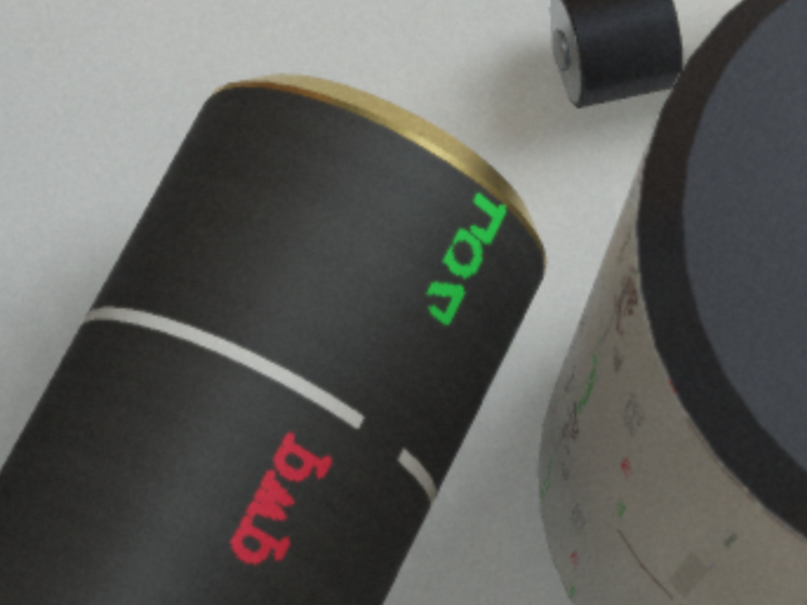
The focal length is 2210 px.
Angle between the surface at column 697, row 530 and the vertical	0°
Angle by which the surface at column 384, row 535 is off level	64°
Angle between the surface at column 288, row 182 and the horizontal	13°
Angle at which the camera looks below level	72°
